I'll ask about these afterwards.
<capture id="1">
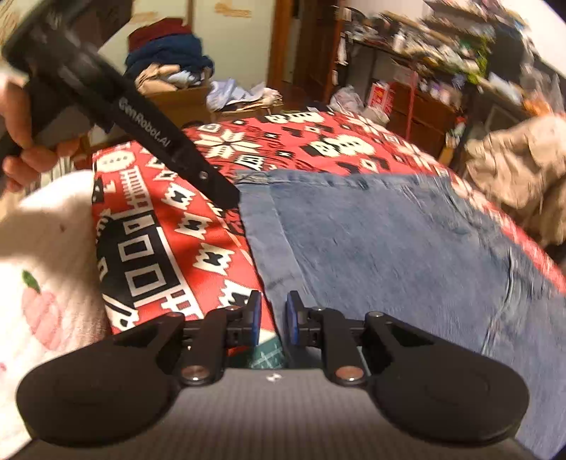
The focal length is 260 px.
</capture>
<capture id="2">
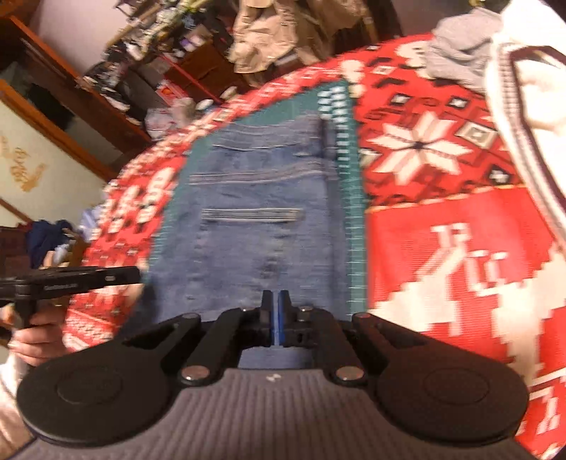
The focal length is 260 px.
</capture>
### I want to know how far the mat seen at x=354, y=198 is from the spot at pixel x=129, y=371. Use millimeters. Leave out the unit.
191

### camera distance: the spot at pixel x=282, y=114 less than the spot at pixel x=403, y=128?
No.

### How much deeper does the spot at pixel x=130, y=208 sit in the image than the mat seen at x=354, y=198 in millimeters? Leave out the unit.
246

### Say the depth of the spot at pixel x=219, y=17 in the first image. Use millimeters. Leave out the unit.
1146

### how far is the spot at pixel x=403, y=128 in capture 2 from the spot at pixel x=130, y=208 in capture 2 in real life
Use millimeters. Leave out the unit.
469

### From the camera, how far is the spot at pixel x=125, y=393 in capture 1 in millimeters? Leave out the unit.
42

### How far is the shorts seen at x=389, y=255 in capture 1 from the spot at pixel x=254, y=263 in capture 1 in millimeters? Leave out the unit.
114

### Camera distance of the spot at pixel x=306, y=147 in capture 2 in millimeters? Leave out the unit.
224

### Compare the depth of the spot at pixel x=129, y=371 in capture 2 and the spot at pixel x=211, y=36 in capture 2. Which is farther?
spot at pixel x=211, y=36 in capture 2

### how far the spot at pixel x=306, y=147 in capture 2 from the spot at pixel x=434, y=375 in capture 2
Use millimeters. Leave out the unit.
208

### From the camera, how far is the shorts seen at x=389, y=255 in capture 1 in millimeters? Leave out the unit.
209

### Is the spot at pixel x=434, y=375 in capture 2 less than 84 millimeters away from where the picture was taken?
Yes.

